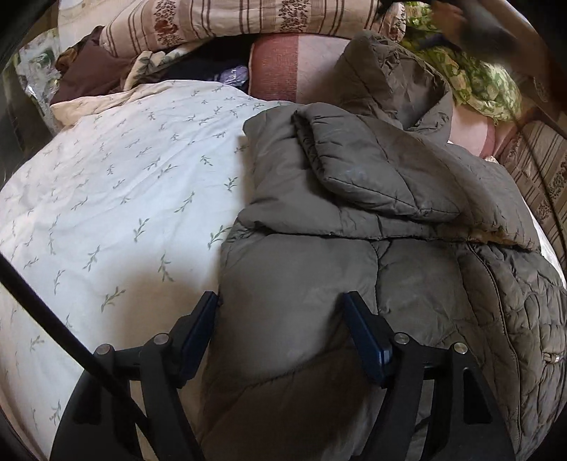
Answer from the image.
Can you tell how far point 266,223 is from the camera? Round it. Its depth is about 14 cm.
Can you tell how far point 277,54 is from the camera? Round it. Its depth is about 35 cm.
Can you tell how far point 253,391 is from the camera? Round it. Its depth is about 8 cm.
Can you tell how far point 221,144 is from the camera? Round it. Its depth is about 26 cm.
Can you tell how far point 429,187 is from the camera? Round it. Its depth is about 13 cm.
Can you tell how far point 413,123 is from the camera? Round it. Its depth is about 33 cm.
